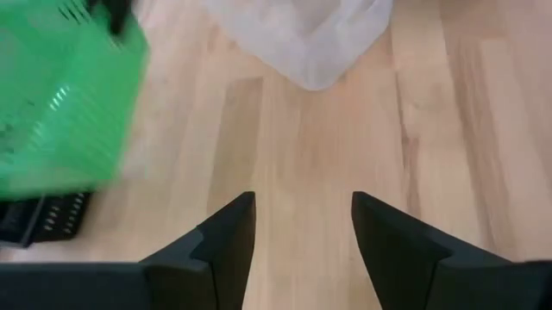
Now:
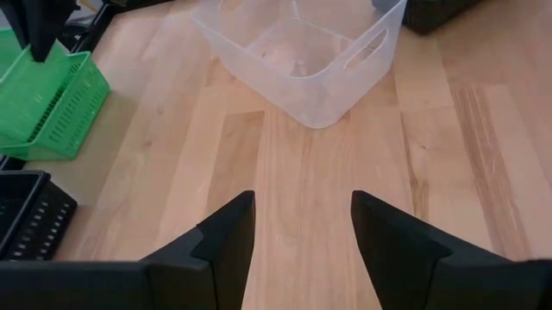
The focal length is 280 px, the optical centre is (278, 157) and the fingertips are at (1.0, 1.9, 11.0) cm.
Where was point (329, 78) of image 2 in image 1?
[323, 40]
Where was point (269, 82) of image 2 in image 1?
[266, 47]
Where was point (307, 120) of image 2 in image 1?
[305, 83]
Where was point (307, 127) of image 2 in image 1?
[305, 89]
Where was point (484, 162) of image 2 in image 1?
[473, 118]
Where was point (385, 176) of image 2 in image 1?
[378, 136]
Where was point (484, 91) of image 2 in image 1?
[479, 46]
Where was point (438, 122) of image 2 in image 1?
[432, 80]
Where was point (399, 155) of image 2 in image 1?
[393, 114]
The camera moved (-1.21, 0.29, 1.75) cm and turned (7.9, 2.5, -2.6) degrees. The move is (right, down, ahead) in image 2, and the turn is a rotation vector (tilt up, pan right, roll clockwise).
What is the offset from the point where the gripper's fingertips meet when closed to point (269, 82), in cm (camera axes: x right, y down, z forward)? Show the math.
In image 1: (266, 47)
Lens distortion: small
Corrected for the turn = (266, 47) rotated by (-7.9, -2.5, 2.6) degrees = (258, 89)
Parallax in x = 258 − 269 = -11 px
Pixels from centre = 258 − 278 = -20 px
Depth = (focal length × move right − pixels from centre × move ahead) ÷ parallax = (280 × (-1.21) − (-20) × 1.75) ÷ (-11) = (-338.8 − (-35)) ÷ (-11) = -303.8 ÷ (-11) = 27.6 cm
Right of the camera = (x − centre x) × depth ÷ focal length = (269 − 278) × 27.6 ÷ 280 = -0.9 cm
Down from the camera = (y − centre y) × depth ÷ focal length = (82 − 157) × 27.6 ÷ 280 = -7.4 cm
From the fingertips = (right, down, depth) − fingertips = (-0.9, -7.4, 27.6) − (1.0, 1.9, 11.0) = (-1.9, -9.3, 16.6) cm
Would the fingertips close on that exact spot? no
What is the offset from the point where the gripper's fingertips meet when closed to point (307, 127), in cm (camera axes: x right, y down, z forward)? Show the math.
In image 1: (305, 89)
Lens distortion: small
Corrected for the turn = (305, 89) rotated by (-7.9, -2.5, 2.6) degrees = (294, 130)
Parallax in x = 294 − 307 = -13 px
Pixels from centre = 294 − 278 = 16 px
Depth = (focal length × move right − pixels from centre × move ahead) ÷ parallax = (280 × (-1.21) − 16 × 1.75) ÷ (-13) = (-338.8 − 28) ÷ (-13) = -366.8 ÷ (-13) = 28.2 cm
Right of the camera = (x − centre x) × depth ÷ focal length = (307 − 278) × 28.2 ÷ 280 = 2.9 cm
Down from the camera = (y − centre y) × depth ÷ focal length = (127 − 157) × 28.2 ÷ 280 = -3.0 cm
From the fingertips = (right, down, depth) − fingertips = (2.9, -3.0, 28.2) − (1.0, 1.9, 11.0) = (1.9, -4.9, 17.2) cm
Would the fingertips close on that exact spot? no
